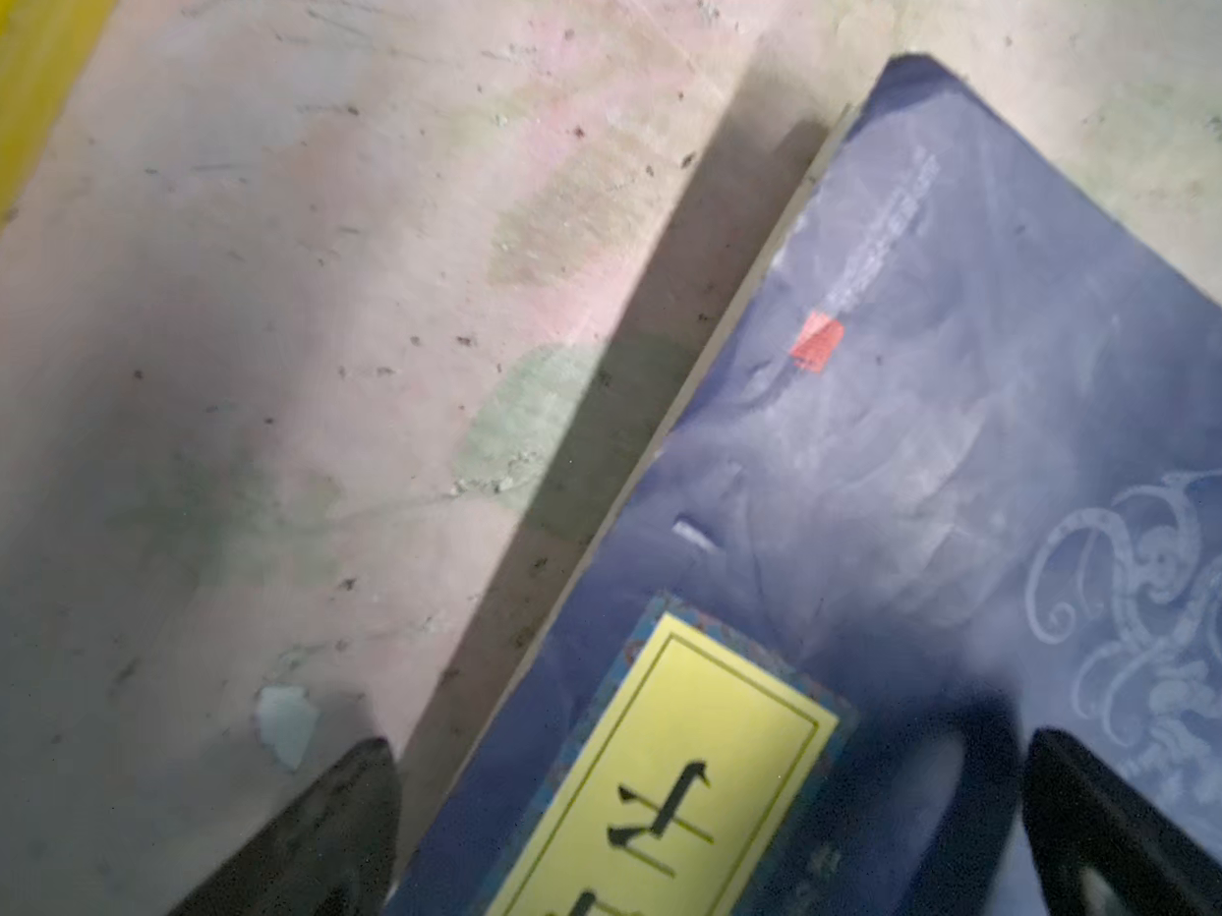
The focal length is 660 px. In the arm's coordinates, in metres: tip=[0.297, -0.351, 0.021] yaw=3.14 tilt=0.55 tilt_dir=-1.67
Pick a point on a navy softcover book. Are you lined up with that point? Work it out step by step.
Navy softcover book: pixel (999, 495)
Spot straight below the gripper: (701, 765)
Error right in the picture ≈ 0.042 m
Error up in the picture ≈ 0.035 m
Picture right, in the arm's axes = (cos(yaw), sin(yaw)) = (cos(3.14), sin(3.14)) = (-1.000, 0.002)
Picture up, in the arm's axes = (-sin(yaw), cos(yaw)) = (-0.002, -1.000)
Move = error right × picture right + error up × picture up = 0.042 × (-1.000, 0.002) + 0.035 × (-0.002, -1.000) = (-0.042, -0.035) m
Target = tip + move = (0.297, -0.351) + (-0.042, -0.035) = (0.255, -0.386) m
Length of the move = √((-0.042)² + (-0.035)²) = 0.055 m
Lined up (within 0.02 m)? 0.055 ≥ 0.02, so no
